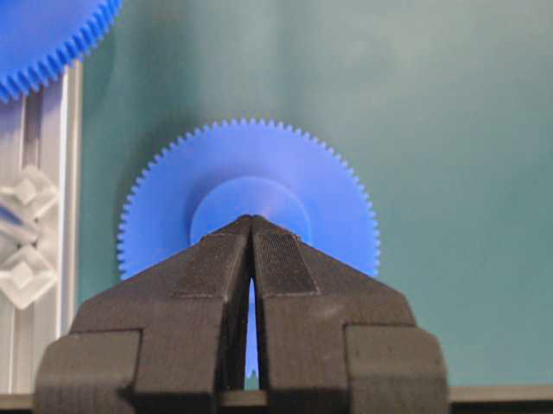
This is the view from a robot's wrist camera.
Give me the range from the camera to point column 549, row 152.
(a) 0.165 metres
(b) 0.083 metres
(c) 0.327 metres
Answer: c
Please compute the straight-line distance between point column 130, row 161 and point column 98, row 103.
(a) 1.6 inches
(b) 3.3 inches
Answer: a
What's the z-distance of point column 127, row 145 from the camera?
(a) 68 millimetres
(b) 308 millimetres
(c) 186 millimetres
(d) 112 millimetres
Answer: b
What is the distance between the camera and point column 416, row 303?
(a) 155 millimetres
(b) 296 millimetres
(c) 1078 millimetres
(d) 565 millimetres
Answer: b
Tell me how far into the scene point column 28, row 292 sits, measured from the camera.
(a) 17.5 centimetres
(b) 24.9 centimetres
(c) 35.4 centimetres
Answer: b
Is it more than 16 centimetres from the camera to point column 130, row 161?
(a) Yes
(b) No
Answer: a
